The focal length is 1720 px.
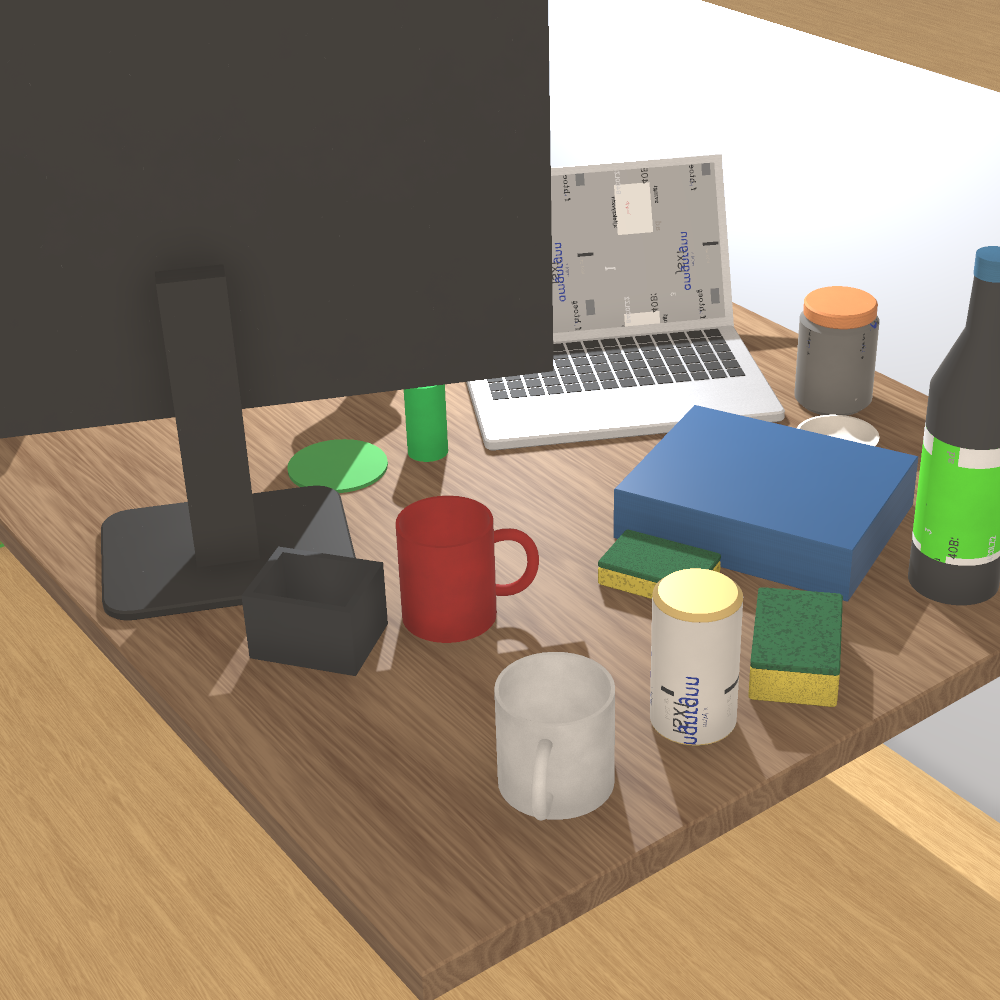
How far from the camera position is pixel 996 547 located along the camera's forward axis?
1420 millimetres

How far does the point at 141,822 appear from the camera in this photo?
2.215 metres

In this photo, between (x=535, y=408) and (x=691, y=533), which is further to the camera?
(x=535, y=408)

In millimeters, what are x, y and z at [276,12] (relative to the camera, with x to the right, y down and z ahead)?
(-169, -368, 1301)

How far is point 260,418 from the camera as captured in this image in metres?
1.754

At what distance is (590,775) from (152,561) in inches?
19.45

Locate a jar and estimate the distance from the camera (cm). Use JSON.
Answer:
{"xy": [837, 350], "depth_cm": 167.8}

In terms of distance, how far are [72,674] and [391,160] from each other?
133.5 centimetres

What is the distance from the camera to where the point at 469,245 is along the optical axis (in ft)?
4.694

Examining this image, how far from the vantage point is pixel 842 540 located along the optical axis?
4.710 feet

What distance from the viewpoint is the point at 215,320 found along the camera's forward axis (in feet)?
4.561

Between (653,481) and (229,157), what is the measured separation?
0.464 meters

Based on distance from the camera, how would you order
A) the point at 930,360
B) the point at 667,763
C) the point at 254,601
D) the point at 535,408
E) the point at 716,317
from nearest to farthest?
the point at 667,763 → the point at 254,601 → the point at 535,408 → the point at 716,317 → the point at 930,360

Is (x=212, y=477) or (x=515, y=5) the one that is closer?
(x=515, y=5)

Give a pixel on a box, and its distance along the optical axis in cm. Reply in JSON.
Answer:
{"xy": [770, 498], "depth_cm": 149.5}

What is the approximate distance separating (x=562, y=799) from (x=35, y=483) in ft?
2.276

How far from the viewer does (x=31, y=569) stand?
156.5 centimetres

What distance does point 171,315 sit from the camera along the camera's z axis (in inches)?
54.34

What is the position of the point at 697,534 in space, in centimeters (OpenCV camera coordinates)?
(17.1, 3.0, 149.5)
